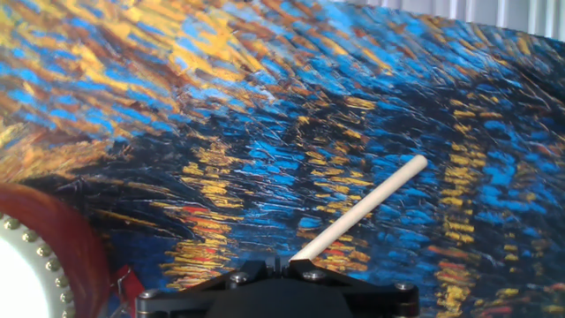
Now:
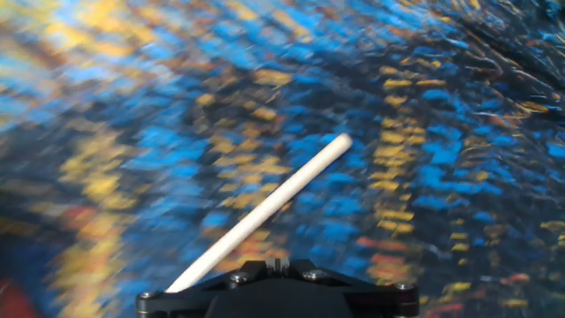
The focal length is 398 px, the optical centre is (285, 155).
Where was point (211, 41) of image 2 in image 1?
[308, 72]
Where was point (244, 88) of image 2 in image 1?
[336, 112]
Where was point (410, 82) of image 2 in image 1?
[473, 114]
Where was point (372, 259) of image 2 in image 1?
[439, 265]
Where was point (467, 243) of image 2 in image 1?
[517, 254]
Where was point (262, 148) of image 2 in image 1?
[350, 163]
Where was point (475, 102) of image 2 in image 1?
[525, 133]
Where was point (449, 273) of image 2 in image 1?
[501, 280]
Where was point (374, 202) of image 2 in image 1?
[443, 215]
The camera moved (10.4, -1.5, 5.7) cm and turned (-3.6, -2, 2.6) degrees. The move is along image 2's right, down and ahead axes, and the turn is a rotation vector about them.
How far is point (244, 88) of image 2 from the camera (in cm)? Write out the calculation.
Same point in image 1: (336, 112)
Lens distortion: small
With the camera's turn undone = (336, 112) rotated by (3.6, 2, -2.6) degrees = (348, 84)
Disparity in x = 348 - 244 = 104 px
Pixels from centre = 348 - 285 = 63 px
Depth = (focal length * move right - pixels from centre * move ahead) / disparity = (398 * 10.4 - 63 * 5.7) / 104 = (4139.2 - 359.1) / 104 = 3780.1 / 104 = 36.3 cm
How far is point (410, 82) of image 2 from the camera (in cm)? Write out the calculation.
Same point in image 1: (473, 114)
Lens distortion: small
With the camera's turn undone = (473, 114) rotated by (3.6, 2, -2.6) degrees = (489, 79)
Disparity in x = 489 - 410 = 79 px
Pixels from centre = 489 - 285 = 204 px
Depth = (focal length * move right - pixels from centre * move ahead) / disparity = (398 * 10.4 - 204 * 5.7) / 79 = (4139.2 - 1162.8) / 79 = 2976.4 / 79 = 37.7 cm
